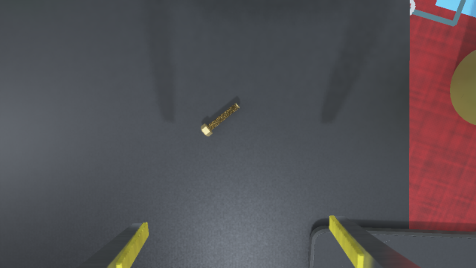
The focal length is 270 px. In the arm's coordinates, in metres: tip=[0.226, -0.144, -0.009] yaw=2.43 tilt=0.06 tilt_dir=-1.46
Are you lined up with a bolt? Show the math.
Bolt: pixel (218, 120)
Where the gripper would land: (241, 188)
Offset right in the picture: about -0.015 m
Offset up in the picture: about 0.052 m
Picture right, in the arm's axes = (cos(yaw), sin(yaw)) = (cos(2.43), sin(2.43)) = (-0.757, 0.653)
Picture up, in the arm's axes = (-sin(yaw), cos(yaw)) = (-0.653, -0.757)
Move = offset right * picture right + offset up * picture up = -0.015 * (-0.757, 0.653) + 0.052 * (-0.653, -0.757) = (-0.023, -0.049) m
New position = tip + move = (0.226, -0.144) + (-0.023, -0.049) = (0.203, -0.193) m
Length of the move = sqrt((-0.023)^2 + (-0.049)^2) = 0.054 m
Lined up (within 0.02 m)? 0.054 >= 0.02, so no
